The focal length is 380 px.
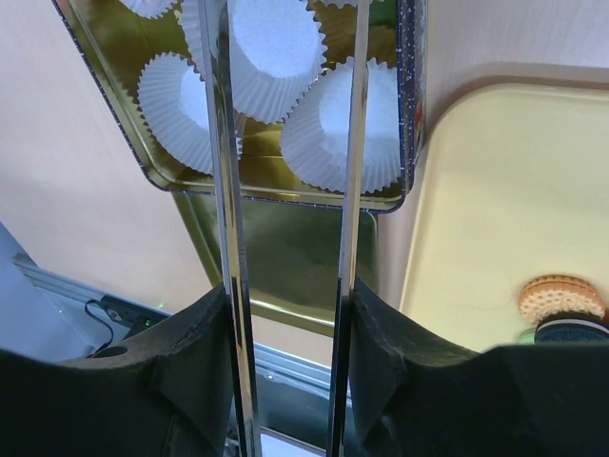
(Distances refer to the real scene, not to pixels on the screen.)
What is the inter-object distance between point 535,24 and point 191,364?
188 mm

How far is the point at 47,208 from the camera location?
450 mm

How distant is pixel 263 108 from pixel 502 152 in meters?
0.13

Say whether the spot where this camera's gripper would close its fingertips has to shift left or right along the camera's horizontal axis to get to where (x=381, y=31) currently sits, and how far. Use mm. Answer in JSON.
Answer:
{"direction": "right", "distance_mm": 36}

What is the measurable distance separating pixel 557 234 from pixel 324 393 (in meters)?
0.39

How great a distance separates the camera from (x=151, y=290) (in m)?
0.50

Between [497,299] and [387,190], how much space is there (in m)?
0.14

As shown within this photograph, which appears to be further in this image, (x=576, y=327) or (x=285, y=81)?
(x=576, y=327)

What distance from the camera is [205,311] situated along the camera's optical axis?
0.10 metres

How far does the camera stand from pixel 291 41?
0.582 ft

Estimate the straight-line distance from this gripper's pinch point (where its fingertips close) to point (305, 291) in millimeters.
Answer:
216

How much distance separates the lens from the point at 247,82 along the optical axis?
0.653 ft

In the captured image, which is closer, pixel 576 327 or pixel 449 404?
pixel 449 404

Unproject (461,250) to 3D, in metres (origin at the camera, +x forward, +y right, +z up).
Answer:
(0.256, 0.106, -0.013)

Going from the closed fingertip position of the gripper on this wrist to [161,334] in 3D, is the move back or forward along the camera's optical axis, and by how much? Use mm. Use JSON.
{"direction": "back", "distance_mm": 63}

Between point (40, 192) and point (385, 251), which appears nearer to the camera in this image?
point (385, 251)

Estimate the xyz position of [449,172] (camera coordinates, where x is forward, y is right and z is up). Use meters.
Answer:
(0.219, 0.084, 0.034)

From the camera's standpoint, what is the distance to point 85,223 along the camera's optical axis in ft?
1.44

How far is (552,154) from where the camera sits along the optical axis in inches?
7.55

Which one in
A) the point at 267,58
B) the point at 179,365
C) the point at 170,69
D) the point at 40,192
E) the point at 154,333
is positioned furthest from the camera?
the point at 40,192

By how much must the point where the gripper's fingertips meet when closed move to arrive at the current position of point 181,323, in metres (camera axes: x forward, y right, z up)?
(-0.056, -0.026, -0.004)

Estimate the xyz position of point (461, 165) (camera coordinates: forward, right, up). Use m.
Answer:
(0.212, 0.088, 0.037)

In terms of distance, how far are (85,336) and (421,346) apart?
0.87 meters

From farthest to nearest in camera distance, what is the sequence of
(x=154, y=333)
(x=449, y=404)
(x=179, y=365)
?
1. (x=154, y=333)
2. (x=179, y=365)
3. (x=449, y=404)

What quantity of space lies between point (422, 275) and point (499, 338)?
0.285 feet

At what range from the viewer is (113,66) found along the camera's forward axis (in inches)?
8.20

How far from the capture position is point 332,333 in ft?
1.22
